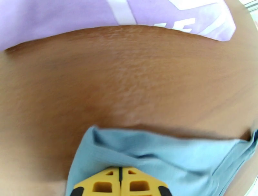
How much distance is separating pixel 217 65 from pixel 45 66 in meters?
0.17

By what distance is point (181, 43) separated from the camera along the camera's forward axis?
0.363 feet

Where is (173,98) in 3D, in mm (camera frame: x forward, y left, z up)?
(109, -43, 3)

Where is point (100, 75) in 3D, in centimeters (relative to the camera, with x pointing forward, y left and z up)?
(9.5, 1.6, 1.9)

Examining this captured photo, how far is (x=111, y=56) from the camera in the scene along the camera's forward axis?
9.6 centimetres

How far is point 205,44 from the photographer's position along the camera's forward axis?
119 mm

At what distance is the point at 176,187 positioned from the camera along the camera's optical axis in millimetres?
97

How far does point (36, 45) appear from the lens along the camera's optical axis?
0.269 feet

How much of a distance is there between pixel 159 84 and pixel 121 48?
1.62 inches

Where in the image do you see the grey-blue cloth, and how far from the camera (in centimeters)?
(161, 155), 9.3 centimeters

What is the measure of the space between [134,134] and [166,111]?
0.04m

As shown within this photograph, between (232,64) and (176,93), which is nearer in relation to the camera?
(176,93)

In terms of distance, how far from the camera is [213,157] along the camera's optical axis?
10.7 cm

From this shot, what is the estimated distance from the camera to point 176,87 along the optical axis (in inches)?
4.31

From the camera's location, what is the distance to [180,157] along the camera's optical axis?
0.318 ft

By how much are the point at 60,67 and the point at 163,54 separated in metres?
0.08

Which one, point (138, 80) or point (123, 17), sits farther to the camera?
point (138, 80)

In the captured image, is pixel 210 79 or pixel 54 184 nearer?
pixel 54 184
